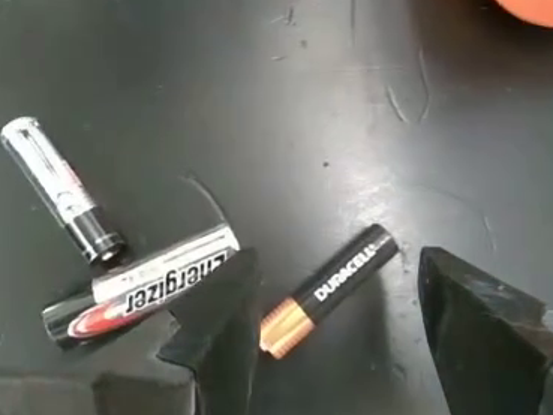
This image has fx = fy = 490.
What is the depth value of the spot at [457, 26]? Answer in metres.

0.150

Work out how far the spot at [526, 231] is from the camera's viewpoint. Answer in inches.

5.5

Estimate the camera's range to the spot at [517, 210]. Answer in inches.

5.5

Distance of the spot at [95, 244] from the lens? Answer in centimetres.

12.7

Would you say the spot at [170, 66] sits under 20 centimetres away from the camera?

Yes

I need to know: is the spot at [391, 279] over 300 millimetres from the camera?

No

